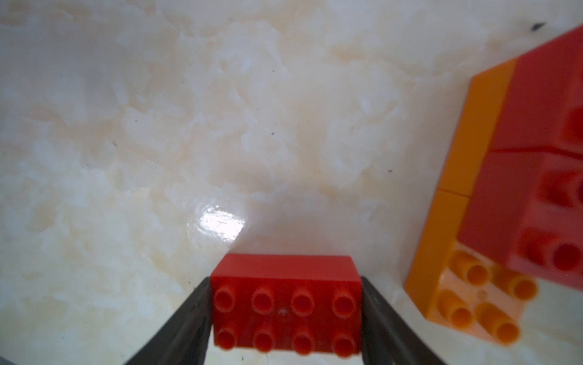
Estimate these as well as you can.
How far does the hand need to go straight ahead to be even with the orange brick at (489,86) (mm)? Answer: ~22 millimetres.
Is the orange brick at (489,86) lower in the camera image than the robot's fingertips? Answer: No.
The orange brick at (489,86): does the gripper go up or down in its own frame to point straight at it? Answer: Up.
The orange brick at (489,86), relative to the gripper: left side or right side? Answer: Right.
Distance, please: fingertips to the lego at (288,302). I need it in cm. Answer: ~1.7 centimetres.
